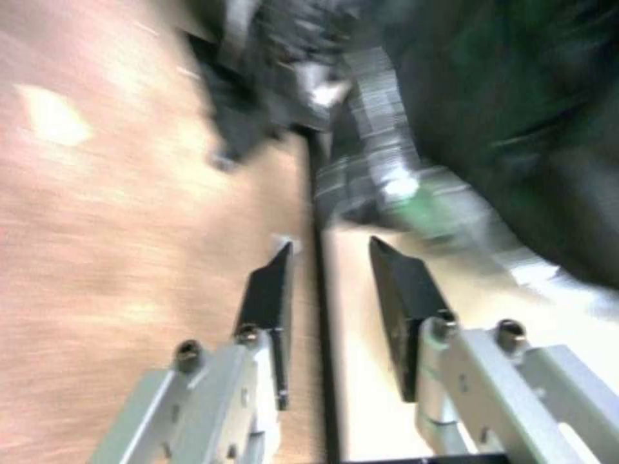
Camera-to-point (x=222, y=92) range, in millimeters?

557mm

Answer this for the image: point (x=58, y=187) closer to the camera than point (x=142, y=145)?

Yes

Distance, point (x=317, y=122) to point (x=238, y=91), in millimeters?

260mm

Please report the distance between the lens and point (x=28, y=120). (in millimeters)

283mm

